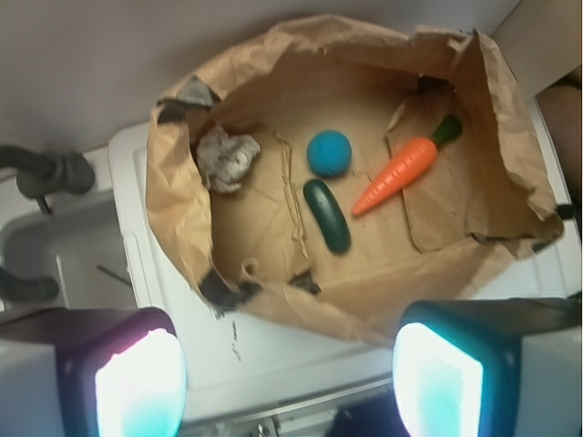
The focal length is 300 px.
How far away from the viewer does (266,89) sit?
0.270 m

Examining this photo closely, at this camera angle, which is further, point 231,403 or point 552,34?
point 231,403

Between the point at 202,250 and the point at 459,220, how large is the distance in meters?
0.229

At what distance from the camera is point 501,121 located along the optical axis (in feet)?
0.585

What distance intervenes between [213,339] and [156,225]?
0.495 feet

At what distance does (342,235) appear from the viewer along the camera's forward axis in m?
0.278

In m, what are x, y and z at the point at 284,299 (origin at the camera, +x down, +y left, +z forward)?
(0.042, -0.004, 0.166)

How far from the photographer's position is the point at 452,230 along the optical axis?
26.7cm

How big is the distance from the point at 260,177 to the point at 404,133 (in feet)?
0.474

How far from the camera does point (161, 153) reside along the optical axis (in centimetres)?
18.7

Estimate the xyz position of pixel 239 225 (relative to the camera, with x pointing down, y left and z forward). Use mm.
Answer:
(2, 38, 301)

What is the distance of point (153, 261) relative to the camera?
1.018ft

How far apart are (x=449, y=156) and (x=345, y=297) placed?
163 mm

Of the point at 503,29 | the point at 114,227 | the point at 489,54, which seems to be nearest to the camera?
the point at 489,54

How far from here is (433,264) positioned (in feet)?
0.810

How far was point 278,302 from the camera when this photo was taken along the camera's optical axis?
0.555 feet

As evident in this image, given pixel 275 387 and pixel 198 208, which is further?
pixel 275 387

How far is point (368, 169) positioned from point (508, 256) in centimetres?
15.4

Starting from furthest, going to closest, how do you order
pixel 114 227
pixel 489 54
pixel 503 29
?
pixel 114 227, pixel 503 29, pixel 489 54

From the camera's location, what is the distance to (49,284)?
26.2 cm

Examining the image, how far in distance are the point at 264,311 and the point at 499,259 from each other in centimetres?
13.7

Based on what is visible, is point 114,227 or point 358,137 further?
point 114,227

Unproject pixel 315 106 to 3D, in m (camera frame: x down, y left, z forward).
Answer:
(-0.116, -0.038, 0.296)
